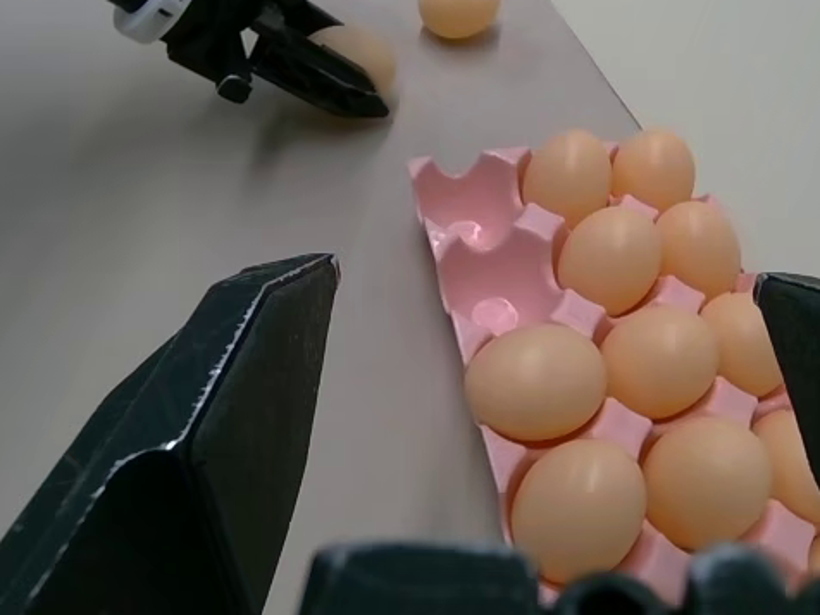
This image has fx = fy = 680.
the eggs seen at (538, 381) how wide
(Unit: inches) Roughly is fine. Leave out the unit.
2
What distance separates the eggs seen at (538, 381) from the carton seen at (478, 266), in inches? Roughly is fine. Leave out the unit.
3
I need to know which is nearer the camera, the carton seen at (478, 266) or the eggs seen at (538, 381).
eggs
